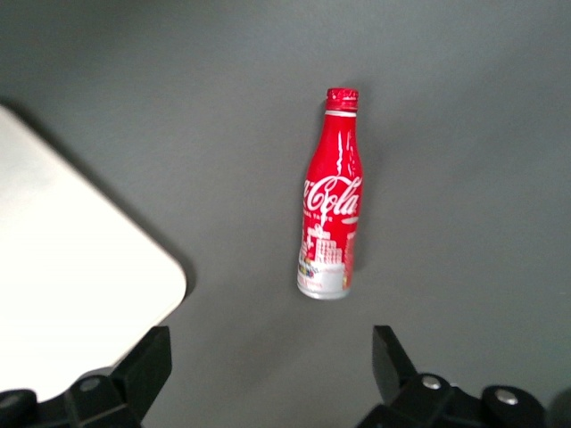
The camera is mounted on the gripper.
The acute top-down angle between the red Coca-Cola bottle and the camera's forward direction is 3°.
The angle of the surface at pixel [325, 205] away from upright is 72°.
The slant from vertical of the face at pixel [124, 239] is 90°.
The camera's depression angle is 75°.
